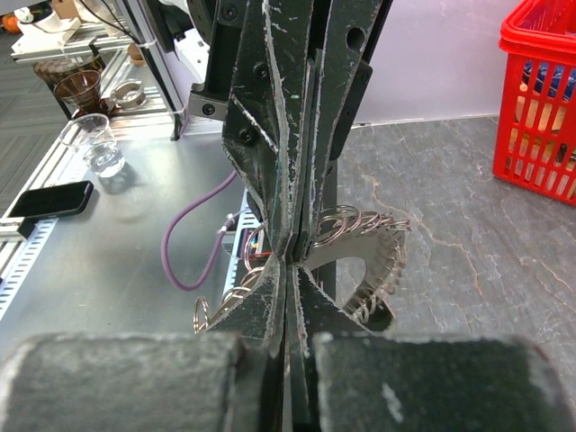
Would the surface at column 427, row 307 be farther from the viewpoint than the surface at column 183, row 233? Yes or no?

no

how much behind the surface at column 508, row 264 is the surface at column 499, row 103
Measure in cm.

24.2 cm

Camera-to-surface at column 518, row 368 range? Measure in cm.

3.2 cm

